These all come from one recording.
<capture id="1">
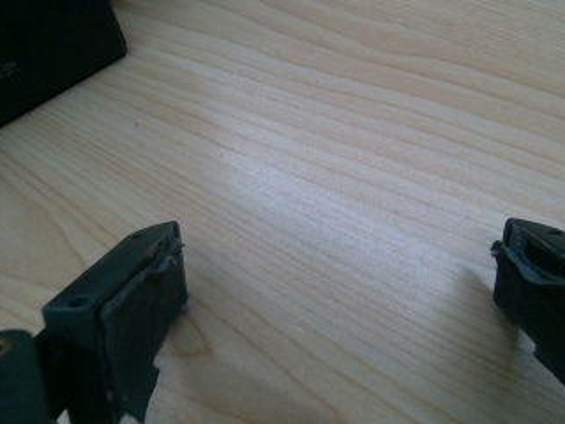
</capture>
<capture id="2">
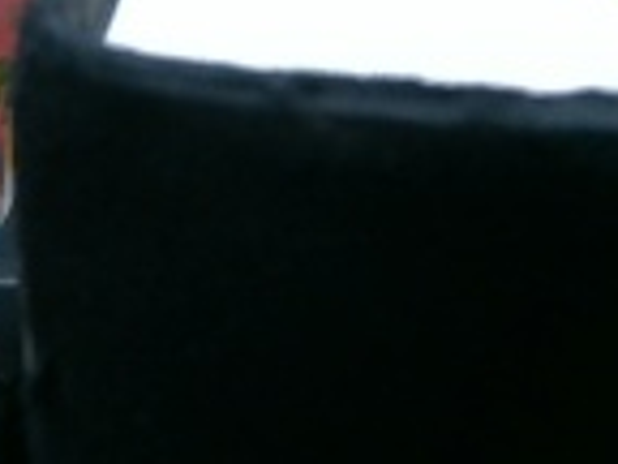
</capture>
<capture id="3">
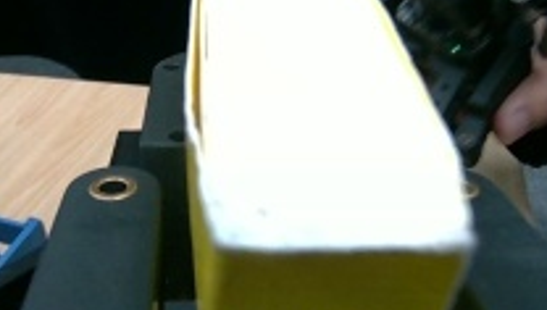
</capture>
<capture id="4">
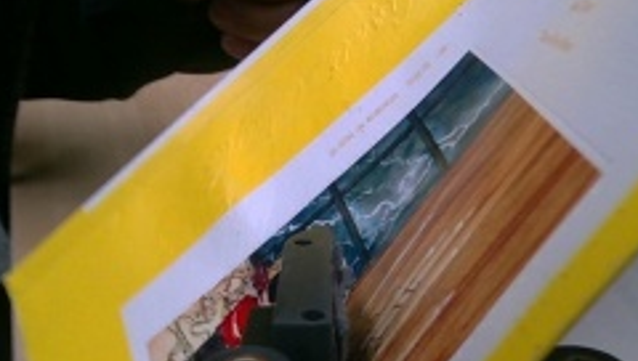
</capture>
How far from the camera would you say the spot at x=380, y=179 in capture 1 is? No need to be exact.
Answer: 12 centimetres
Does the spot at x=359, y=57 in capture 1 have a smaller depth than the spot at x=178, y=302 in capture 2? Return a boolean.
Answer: False
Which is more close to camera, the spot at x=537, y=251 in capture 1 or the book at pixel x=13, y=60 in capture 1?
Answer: The spot at x=537, y=251 in capture 1
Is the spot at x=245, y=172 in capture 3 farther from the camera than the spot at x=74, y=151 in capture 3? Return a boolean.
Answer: False
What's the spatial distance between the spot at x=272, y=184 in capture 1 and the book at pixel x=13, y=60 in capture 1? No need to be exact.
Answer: 9 centimetres
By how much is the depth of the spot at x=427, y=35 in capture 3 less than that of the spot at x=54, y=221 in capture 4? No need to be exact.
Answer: 4 centimetres
